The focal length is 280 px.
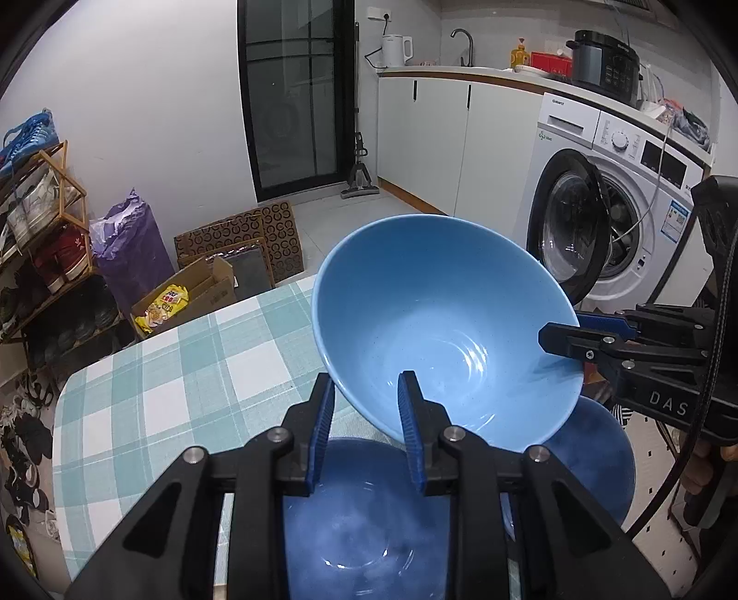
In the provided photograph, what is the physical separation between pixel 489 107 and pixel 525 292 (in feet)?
3.82

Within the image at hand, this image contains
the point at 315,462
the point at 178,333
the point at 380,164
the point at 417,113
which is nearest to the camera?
the point at 315,462

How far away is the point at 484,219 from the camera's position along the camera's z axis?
122.4 cm

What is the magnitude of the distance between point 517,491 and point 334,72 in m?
1.94

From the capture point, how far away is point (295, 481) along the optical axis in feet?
0.20

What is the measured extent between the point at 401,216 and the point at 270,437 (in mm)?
165

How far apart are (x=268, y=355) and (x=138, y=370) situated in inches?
9.13

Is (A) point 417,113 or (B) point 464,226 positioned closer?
(B) point 464,226

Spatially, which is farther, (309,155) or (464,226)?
(309,155)

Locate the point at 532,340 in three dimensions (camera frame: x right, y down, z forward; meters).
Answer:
(0.118, 0.024, 0.178)

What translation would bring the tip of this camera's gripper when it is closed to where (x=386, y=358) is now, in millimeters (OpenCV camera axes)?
(14, 3, 69)

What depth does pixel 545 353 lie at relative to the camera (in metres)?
0.16

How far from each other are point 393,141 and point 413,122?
24.9 cm

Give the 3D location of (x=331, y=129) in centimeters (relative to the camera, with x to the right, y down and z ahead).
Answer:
(-23.1, -113.2, 155.6)

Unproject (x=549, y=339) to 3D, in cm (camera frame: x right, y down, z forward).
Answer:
(11.0, 2.0, 14.6)

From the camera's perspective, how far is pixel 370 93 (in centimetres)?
145.0

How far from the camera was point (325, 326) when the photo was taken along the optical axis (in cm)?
14.5

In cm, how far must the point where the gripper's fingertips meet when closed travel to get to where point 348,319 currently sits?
5.4

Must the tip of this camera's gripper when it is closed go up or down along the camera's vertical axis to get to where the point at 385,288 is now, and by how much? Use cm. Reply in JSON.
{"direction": "up", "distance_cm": 4.8}

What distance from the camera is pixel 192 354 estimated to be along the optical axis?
36.1 centimetres

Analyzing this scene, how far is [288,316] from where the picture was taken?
42.0 cm

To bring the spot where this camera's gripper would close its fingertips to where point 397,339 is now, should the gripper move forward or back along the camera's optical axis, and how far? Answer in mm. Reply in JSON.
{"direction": "forward", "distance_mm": 79}

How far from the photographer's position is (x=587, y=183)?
19.04 inches

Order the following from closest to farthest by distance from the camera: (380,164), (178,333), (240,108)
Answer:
(178,333) → (240,108) → (380,164)

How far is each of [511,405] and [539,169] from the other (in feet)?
3.14

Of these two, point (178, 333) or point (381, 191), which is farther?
point (381, 191)

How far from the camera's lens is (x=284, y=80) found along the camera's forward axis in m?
1.19
